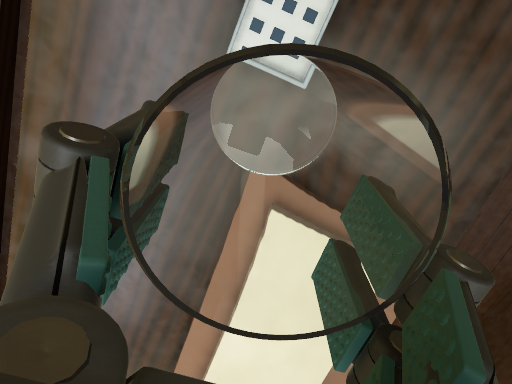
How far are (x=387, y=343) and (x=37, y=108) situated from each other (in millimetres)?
602

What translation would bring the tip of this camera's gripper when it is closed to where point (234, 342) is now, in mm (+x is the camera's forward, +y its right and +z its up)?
(561, -39, -270)

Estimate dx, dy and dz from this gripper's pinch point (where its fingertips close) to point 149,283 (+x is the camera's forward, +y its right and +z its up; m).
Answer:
(0.553, -0.195, -0.158)

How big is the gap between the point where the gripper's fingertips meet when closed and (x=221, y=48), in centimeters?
43.9

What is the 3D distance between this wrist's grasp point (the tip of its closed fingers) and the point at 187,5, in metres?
0.45

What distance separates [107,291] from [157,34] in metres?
0.48

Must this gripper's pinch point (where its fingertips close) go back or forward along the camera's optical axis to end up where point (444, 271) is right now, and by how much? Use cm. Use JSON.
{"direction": "back", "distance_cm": 4.3}

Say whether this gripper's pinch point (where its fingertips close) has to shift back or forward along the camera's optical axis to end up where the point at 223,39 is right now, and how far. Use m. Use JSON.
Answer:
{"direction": "forward", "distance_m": 0.379}

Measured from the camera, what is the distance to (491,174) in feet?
1.90

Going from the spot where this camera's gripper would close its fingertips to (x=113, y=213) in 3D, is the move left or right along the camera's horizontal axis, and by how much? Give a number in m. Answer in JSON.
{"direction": "left", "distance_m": 0.035}

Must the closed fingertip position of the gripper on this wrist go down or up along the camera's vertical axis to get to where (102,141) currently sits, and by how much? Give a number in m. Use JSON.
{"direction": "up", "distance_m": 0.021}

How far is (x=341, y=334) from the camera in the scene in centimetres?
11.6

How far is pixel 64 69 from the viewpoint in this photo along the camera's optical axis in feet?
1.74

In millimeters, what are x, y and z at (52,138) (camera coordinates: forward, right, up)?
(75, -41, 11)

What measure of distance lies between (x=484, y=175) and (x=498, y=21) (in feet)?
0.73

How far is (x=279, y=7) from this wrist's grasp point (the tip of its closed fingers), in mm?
435

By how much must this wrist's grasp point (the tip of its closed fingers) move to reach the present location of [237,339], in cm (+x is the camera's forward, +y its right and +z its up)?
(55.8, -3.3, -26.3)

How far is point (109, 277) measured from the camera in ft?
0.33

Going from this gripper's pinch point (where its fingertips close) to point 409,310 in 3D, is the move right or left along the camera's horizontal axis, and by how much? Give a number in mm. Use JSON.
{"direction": "right", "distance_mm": 40}

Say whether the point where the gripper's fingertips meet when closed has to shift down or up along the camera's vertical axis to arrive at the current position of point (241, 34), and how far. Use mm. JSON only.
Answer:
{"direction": "up", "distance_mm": 221}
